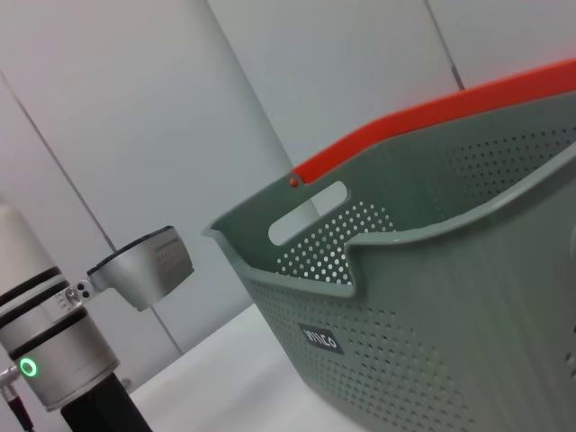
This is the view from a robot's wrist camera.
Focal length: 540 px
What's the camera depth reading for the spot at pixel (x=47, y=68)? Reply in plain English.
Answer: Estimated at 73.8 cm.
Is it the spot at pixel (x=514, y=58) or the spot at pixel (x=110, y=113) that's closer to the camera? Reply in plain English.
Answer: The spot at pixel (x=514, y=58), by the look of it.
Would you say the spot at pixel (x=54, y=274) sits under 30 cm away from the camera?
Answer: no
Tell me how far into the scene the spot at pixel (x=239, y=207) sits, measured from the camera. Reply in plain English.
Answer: Around 56.4 cm.
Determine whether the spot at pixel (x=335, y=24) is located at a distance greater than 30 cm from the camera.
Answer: yes
